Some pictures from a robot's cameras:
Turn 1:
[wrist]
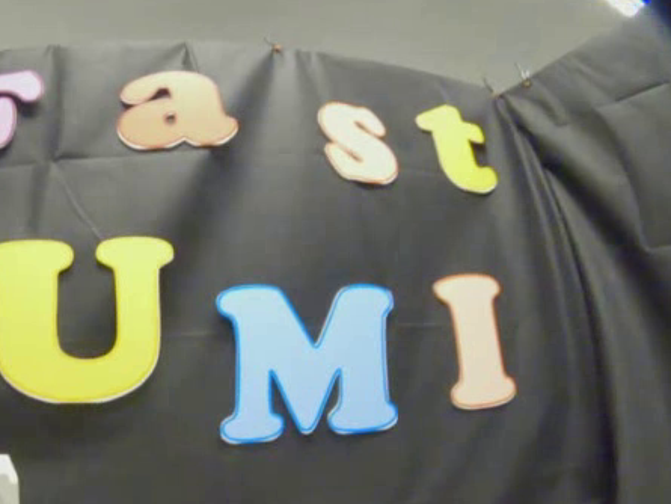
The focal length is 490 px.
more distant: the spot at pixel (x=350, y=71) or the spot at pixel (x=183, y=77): spot at pixel (x=350, y=71)
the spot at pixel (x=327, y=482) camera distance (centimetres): 83.7
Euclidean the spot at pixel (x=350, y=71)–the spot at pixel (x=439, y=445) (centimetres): 106.6
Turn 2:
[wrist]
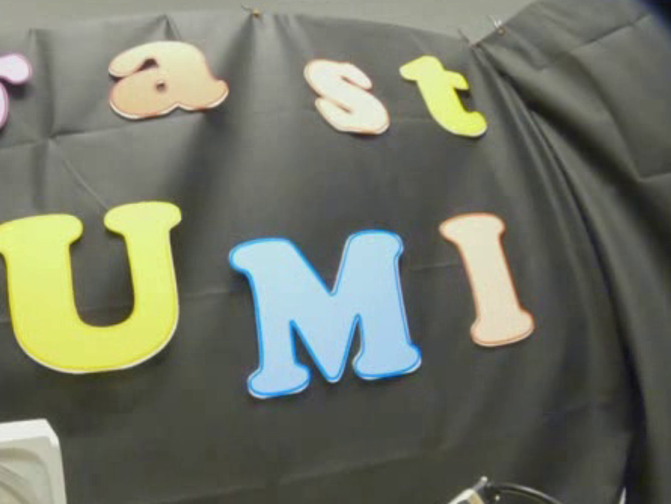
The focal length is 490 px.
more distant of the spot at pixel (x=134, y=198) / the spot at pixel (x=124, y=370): spot at pixel (x=134, y=198)
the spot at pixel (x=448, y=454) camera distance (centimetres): 93.5
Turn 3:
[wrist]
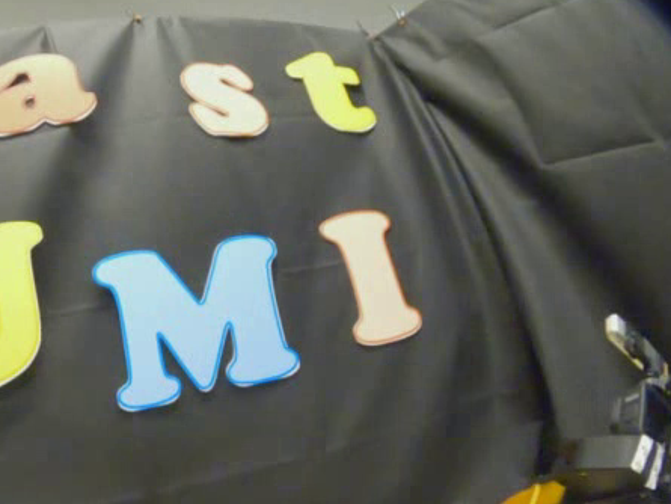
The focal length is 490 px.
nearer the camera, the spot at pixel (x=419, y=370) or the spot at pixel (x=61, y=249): spot at pixel (x=61, y=249)
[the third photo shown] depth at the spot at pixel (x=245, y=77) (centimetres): 116.4
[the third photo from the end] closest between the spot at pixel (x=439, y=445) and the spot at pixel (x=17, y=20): spot at pixel (x=439, y=445)
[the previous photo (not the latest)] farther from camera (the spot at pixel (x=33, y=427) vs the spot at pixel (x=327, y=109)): spot at pixel (x=327, y=109)
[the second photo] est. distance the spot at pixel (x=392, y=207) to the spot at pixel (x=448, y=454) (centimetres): 58.7
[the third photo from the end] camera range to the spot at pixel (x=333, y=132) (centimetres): 117.2
